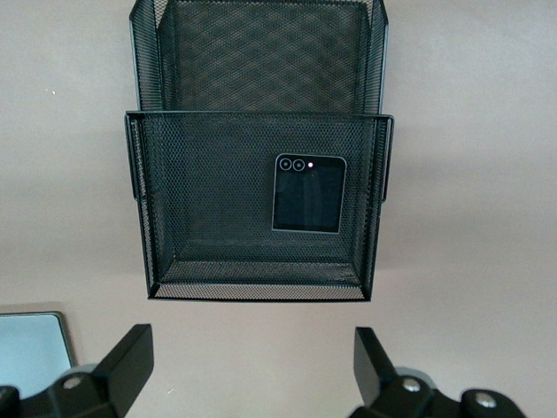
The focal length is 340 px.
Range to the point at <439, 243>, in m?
approximately 0.52 metres
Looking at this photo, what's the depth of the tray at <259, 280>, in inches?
approximately 16 inches
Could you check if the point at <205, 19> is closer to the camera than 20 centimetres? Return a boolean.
false
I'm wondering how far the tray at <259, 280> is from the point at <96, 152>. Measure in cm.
approximately 29 centimetres
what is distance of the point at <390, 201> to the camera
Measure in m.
approximately 0.50 metres
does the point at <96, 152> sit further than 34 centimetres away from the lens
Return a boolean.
true
